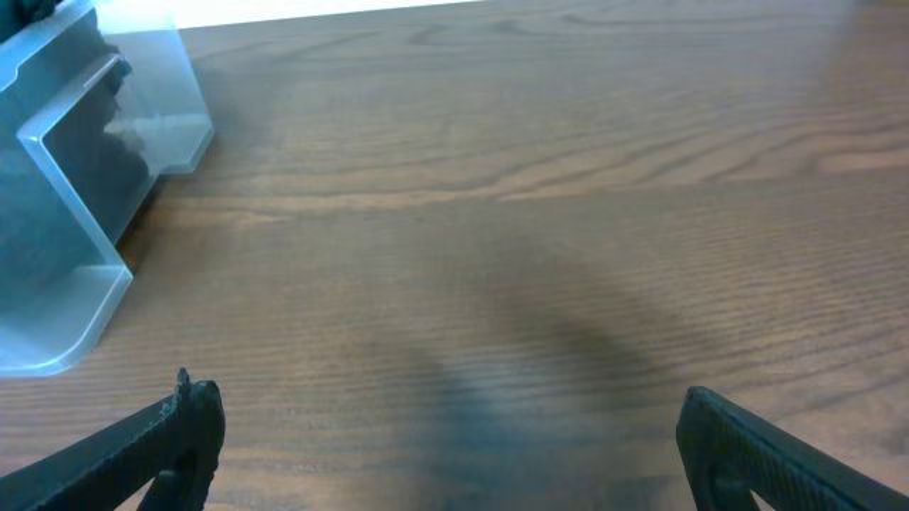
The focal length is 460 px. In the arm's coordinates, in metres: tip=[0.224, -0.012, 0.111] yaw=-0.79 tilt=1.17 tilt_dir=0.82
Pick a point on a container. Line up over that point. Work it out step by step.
Container: pixel (105, 122)
Going straight down, the gripper lands: below the image
Offset right in the image ≈ -0.223 m
Offset up in the image ≈ 0.215 m
Image right, in the arm's axes = (cos(yaw), sin(yaw)) = (cos(-0.79), sin(-0.79)) = (0.704, -0.710)
Image up, in the arm's axes = (-sin(yaw), cos(yaw)) = (0.710, 0.704)
Move = offset right · image right + offset up · image up = -0.223 · (0.704, -0.710) + 0.215 · (0.710, 0.704) = (-0.004, 0.310) m
Target = tip + move = (0.224, -0.012) + (-0.004, 0.310) = (0.220, 0.298) m
Length of the move = √((-0.004)² + 0.310²) = 0.310 m
Already lined up (within 0.02 m)? 0.310 ≥ 0.02, so no
